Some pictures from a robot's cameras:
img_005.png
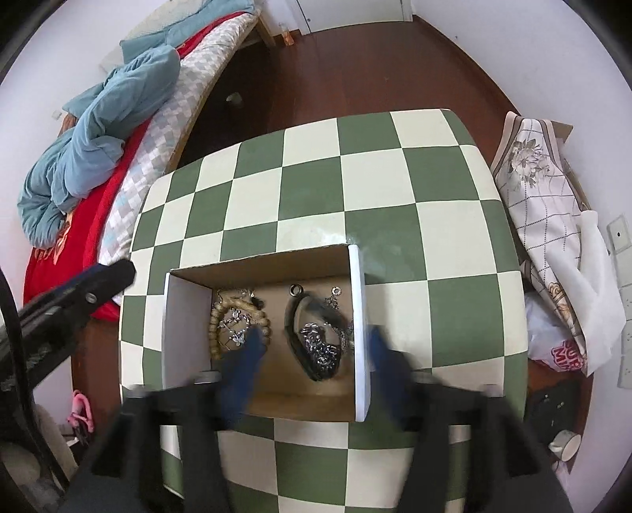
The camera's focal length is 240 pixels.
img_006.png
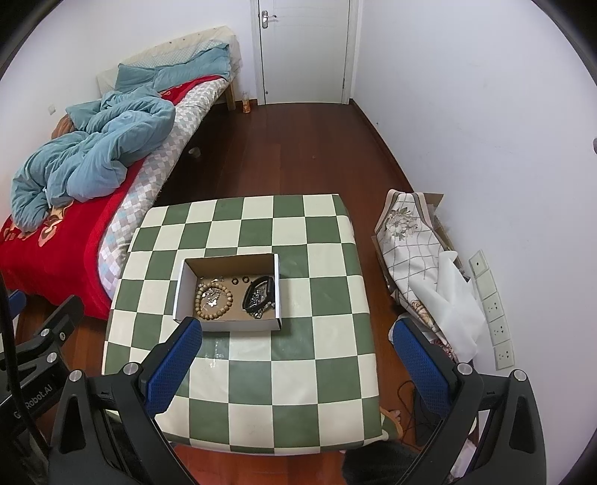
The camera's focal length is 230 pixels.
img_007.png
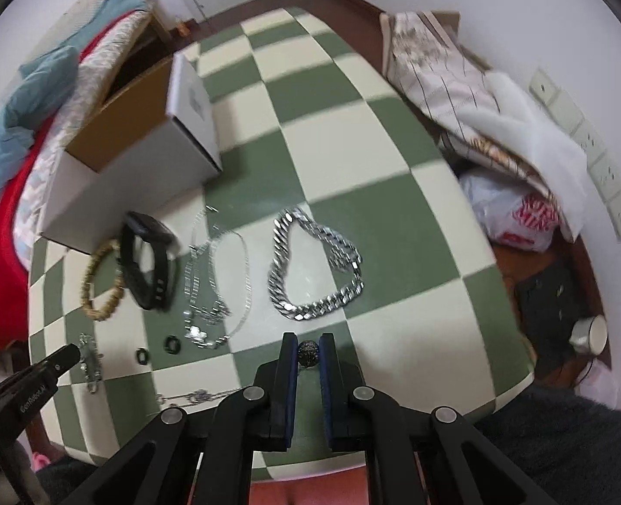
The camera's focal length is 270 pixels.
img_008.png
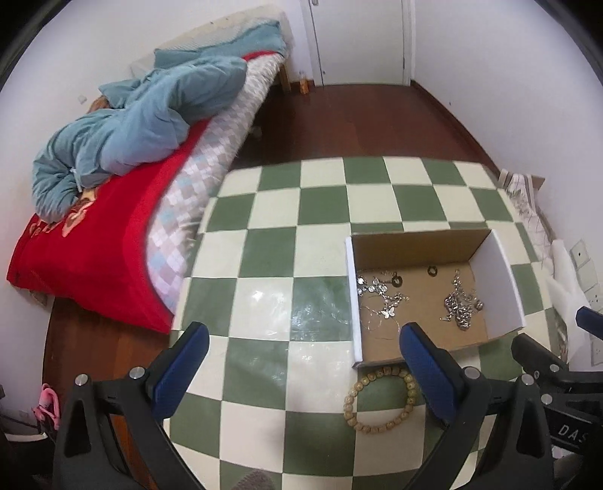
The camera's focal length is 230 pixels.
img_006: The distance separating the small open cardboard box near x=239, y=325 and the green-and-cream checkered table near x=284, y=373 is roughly 11 centimetres.
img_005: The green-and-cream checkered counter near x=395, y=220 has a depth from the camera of 23 centimetres.
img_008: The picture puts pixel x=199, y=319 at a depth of 28 centimetres.
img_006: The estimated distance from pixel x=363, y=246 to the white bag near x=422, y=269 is 37 centimetres.
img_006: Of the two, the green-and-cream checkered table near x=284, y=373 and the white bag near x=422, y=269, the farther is the white bag.
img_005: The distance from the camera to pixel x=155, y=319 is 29 centimetres.
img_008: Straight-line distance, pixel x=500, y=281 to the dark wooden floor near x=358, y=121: 144 centimetres.
